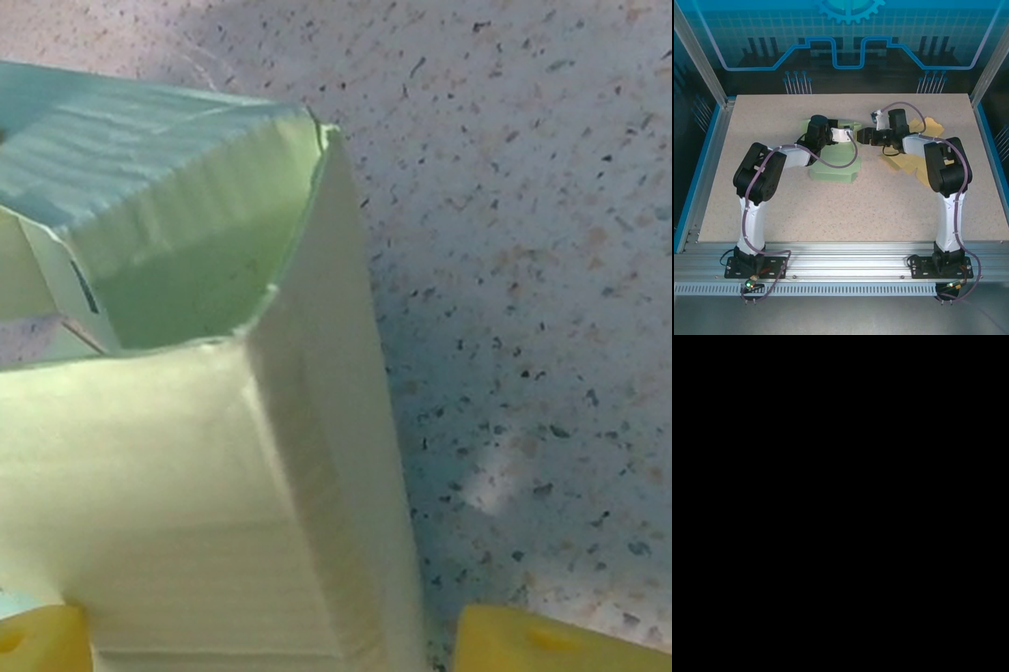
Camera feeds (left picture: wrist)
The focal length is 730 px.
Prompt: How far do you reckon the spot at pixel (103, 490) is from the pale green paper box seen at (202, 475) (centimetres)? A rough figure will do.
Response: 1

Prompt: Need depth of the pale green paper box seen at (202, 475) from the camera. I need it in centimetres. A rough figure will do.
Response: 7

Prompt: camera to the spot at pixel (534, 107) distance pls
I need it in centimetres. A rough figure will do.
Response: 18

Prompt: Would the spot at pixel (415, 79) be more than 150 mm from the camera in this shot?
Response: yep

